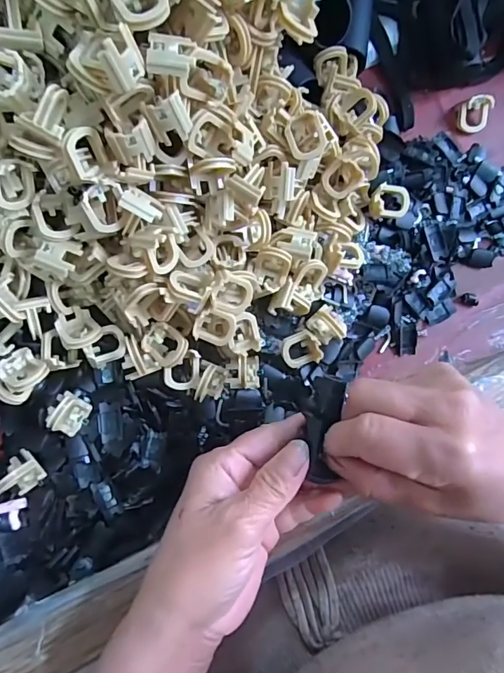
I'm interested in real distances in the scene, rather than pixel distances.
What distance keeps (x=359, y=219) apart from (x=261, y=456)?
17.7 cm

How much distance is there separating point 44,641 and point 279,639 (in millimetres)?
137

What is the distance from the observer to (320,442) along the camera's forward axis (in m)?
0.22

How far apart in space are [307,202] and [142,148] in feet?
0.38

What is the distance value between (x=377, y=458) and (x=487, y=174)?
9.87 inches

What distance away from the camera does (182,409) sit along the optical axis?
0.910ft

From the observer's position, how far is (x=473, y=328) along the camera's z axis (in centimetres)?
32.5

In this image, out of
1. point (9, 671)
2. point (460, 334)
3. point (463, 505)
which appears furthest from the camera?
point (460, 334)

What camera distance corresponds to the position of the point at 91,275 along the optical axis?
0.24 meters

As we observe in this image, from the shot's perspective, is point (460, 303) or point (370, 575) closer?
point (370, 575)

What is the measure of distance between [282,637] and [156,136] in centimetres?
29.4

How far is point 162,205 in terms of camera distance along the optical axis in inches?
9.34

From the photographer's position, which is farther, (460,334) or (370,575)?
(460,334)

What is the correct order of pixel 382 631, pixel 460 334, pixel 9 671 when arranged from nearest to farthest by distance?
pixel 382 631
pixel 9 671
pixel 460 334

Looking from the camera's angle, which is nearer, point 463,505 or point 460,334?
point 463,505

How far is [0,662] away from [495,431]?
0.30 metres

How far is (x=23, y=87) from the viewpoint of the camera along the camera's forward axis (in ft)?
0.63

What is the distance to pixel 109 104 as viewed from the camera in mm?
200

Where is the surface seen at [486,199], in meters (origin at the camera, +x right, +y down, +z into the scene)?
(0.174, -0.102, 0.328)

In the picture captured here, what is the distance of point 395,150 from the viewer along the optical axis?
12.51 inches

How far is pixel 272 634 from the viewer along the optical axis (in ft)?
0.91

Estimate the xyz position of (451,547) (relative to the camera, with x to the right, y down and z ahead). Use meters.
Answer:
(0.130, 0.137, 0.292)

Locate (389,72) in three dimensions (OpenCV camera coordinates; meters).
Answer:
(0.103, -0.198, 0.330)
